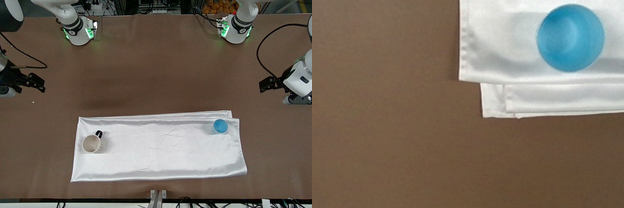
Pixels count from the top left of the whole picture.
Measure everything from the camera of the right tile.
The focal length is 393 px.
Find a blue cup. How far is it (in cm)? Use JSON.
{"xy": [571, 37], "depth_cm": 45.0}
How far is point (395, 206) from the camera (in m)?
0.574
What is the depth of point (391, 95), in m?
0.538
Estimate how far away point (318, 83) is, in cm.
53.7
